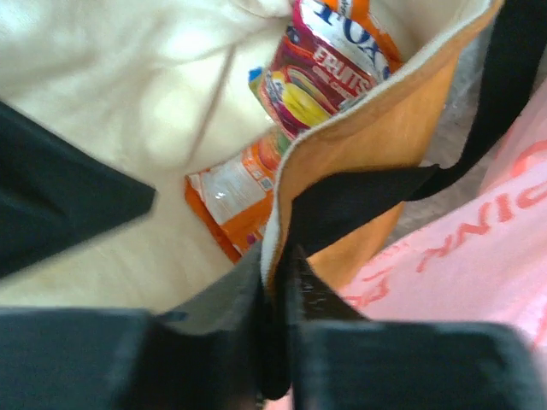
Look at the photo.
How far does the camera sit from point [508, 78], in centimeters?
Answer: 23.1 centimeters
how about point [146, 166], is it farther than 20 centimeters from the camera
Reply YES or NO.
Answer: YES
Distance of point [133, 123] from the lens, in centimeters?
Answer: 29.7 centimeters
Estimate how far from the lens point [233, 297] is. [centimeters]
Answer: 8.9 centimeters
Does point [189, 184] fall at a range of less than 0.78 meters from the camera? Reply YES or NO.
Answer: YES
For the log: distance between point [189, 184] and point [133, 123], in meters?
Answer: 0.090 meters
